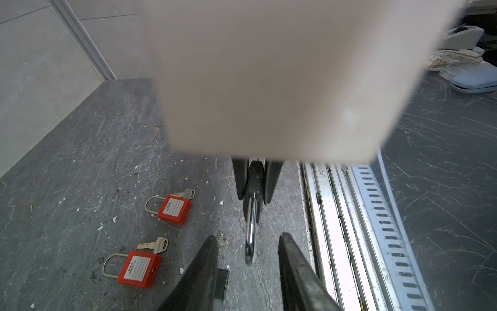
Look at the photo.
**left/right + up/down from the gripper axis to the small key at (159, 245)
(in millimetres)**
Shift 145 millimetres to the left and 179 millimetres down.

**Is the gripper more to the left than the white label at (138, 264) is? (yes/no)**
no

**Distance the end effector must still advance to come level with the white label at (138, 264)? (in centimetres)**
9.9 centimetres forward.

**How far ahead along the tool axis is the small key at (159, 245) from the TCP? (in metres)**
The small key at (159, 245) is 0.132 metres ahead.

